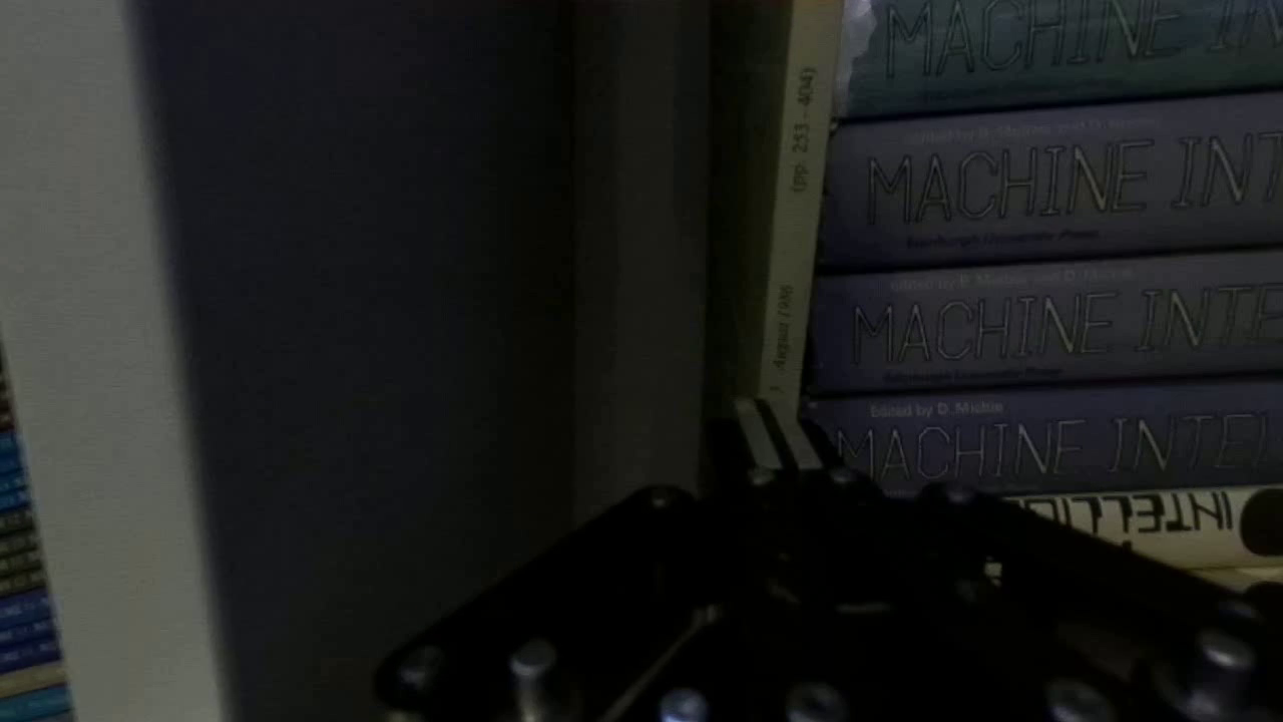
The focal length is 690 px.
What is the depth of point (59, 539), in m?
0.093
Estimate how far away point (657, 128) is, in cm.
35.8
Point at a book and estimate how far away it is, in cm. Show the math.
Position in the image: (1129, 178)
Edges: (1045, 111), (1056, 258)
Apparent size = sqrt((1056 - 1045)**2 + (258 - 111)**2) = 147 px
Real size ~ 4.2 cm
Distance from the camera = focal length * real size / apparent size = 690 * 4.2 / 147 = 19.7 cm
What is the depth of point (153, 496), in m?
0.090
